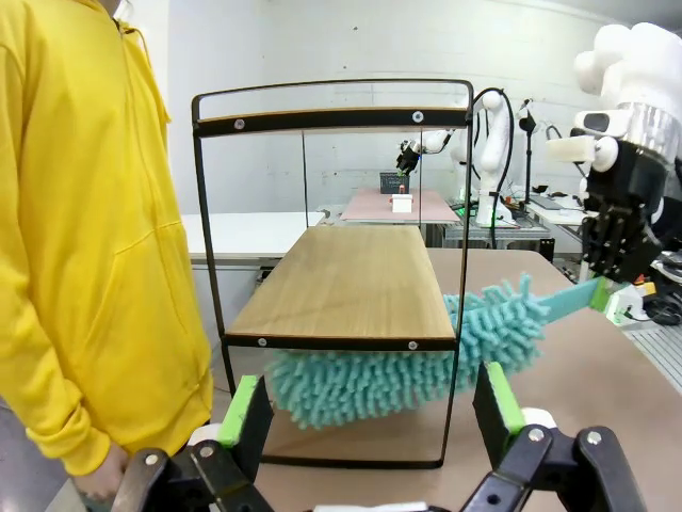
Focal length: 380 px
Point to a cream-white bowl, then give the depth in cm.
I don't see the cream-white bowl anywhere in the frame.
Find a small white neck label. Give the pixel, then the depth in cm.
I can't answer that: there isn't a small white neck label in the photo.
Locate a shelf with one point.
347,282
